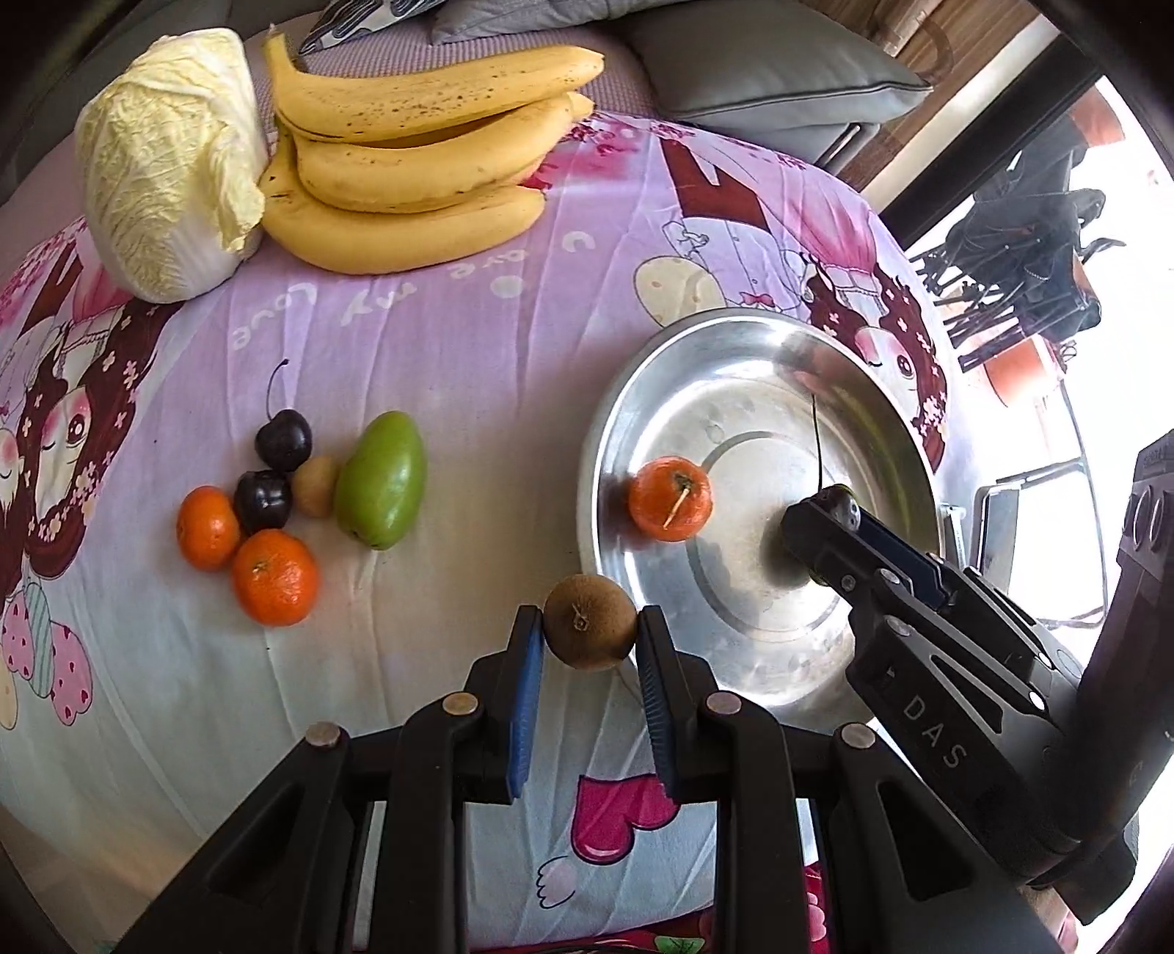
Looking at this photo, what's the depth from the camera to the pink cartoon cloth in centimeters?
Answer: 21.0
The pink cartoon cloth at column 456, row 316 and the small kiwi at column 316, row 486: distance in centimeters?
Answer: 11.0
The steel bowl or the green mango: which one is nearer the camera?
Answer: green mango
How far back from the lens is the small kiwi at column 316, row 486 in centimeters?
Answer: 16.5
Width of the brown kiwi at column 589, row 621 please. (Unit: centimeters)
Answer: 2.4
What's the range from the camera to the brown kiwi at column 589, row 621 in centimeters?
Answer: 11.2
